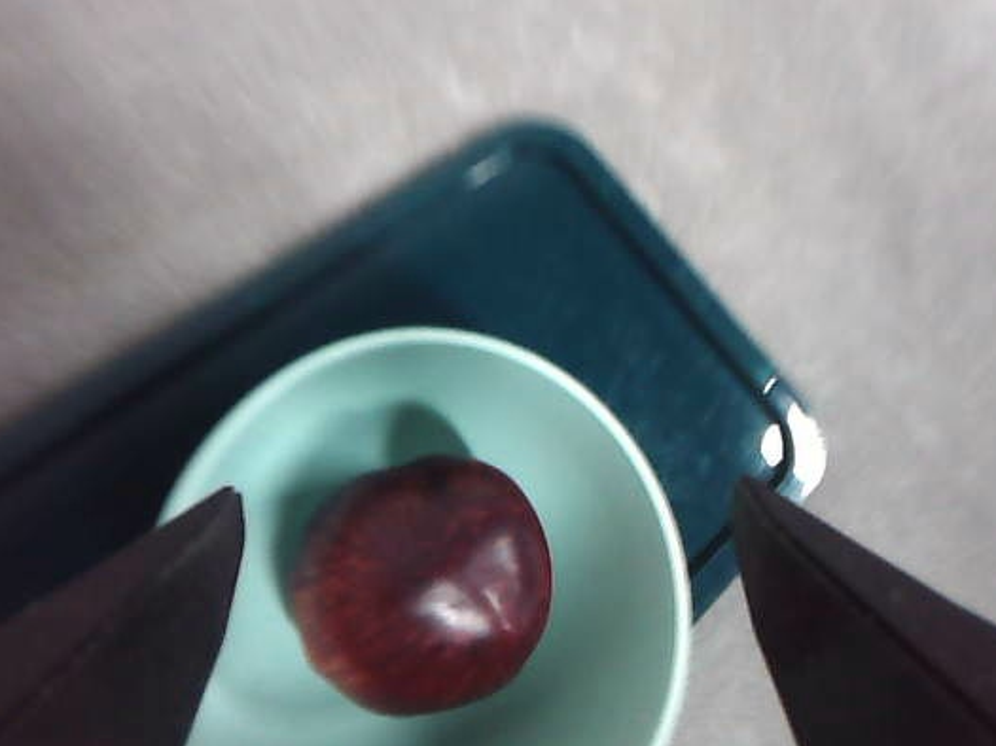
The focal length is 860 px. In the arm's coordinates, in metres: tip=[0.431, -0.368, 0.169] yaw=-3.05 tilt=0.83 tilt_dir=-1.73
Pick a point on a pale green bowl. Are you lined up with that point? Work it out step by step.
Pale green bowl: pixel (629, 491)
Going straight down, the gripper lands at: (409, 576)
Error right in the picture ≈ 0.058 m
Error up in the picture ≈ 0.024 m
Picture right, in the arm's axes = (cos(yaw), sin(yaw)) = (cos(-3.05), sin(-3.05)) = (-0.996, -0.091)
Picture up, in the arm's axes = (-sin(yaw), cos(yaw)) = (0.091, -0.996)
Move = error right × picture right + error up × picture up = 0.058 × (-0.996, -0.091) + 0.024 × (0.091, -0.996) = (-0.056, -0.029) m
New position = tip + move = (0.431, -0.368) + (-0.056, -0.029) = (0.375, -0.397) m
Distance to move = √((-0.056)² + (-0.029)²) = 0.063 m
Lined up (within 0.02 m)? 0.063 ≥ 0.02, so no
